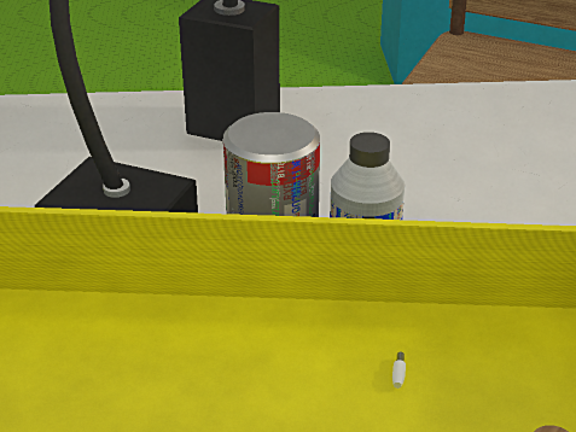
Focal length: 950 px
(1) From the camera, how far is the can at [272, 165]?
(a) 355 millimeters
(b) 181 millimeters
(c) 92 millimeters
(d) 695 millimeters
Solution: d
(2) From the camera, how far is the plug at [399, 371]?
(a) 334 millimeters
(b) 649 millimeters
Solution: b
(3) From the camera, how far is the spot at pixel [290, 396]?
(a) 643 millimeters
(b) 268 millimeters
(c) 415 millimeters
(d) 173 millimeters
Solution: a
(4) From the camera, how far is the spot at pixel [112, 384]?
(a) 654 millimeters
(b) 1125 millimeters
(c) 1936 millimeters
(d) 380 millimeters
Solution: a
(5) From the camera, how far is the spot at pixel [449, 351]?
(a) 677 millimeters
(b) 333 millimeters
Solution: a
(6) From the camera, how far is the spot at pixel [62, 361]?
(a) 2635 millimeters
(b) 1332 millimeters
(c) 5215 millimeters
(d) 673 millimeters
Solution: d
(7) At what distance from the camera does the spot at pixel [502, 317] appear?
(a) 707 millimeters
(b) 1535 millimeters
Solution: a
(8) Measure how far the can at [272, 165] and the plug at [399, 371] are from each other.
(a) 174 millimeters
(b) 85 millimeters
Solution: a
